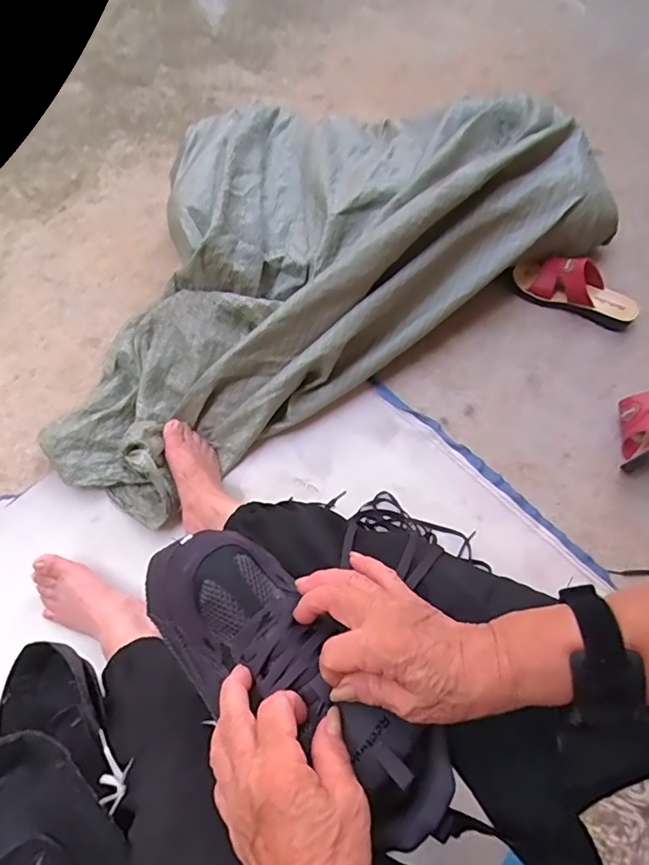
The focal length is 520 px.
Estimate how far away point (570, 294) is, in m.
0.97
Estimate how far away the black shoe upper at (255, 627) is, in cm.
36.2
